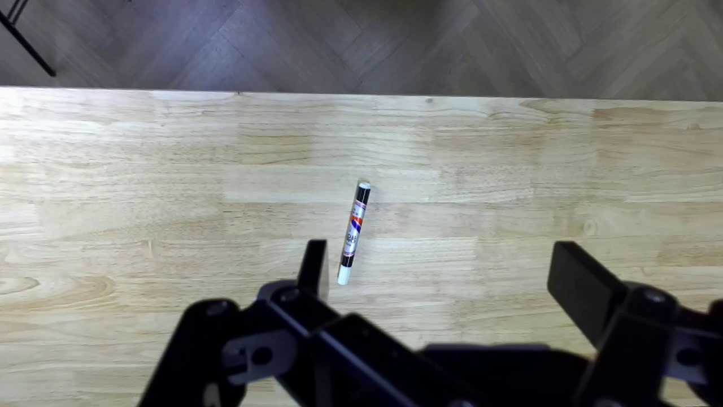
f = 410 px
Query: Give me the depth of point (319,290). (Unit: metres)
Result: Roughly 0.130 metres
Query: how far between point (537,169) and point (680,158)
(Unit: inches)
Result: Roughly 7.9 inches
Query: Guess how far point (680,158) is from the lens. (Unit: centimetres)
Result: Roughly 56.8 centimetres
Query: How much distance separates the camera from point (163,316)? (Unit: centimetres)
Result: Roughly 58.2 centimetres
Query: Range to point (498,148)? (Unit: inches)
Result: Roughly 21.3 inches
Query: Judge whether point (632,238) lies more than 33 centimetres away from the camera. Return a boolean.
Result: True
